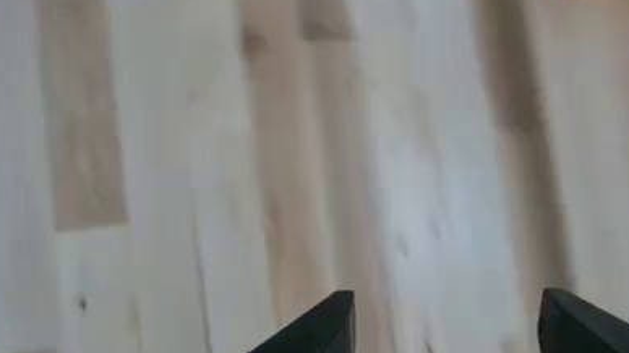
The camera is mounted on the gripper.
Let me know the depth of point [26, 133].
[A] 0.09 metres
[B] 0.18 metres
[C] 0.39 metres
[C]
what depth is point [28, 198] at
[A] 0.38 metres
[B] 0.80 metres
[A]
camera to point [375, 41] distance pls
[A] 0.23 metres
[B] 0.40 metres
[B]
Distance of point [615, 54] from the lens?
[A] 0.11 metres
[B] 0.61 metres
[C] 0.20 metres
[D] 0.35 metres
[D]
